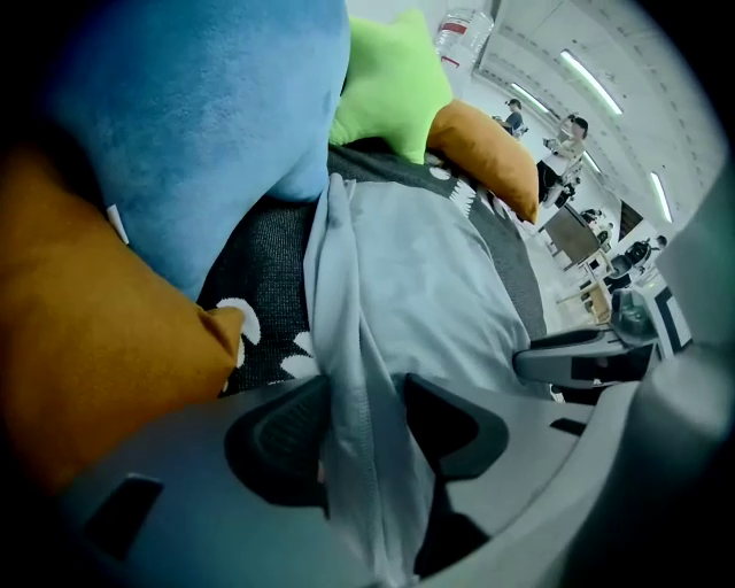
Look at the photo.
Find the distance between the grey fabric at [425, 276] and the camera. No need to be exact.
6in.
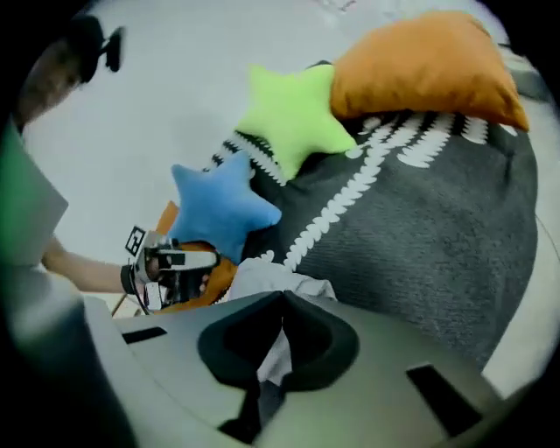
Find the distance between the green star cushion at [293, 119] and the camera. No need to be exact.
11in.
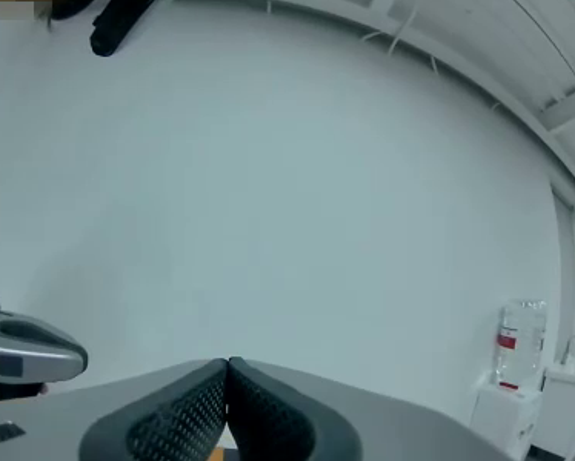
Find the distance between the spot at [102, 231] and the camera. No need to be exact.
25in.
